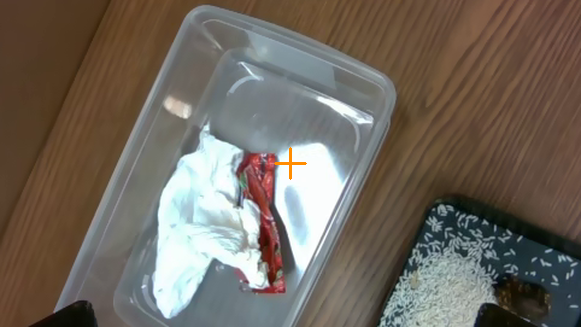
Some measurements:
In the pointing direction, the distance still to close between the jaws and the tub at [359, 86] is twenty-five centimetres.
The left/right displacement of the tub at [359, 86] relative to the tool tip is six centimetres to the right.
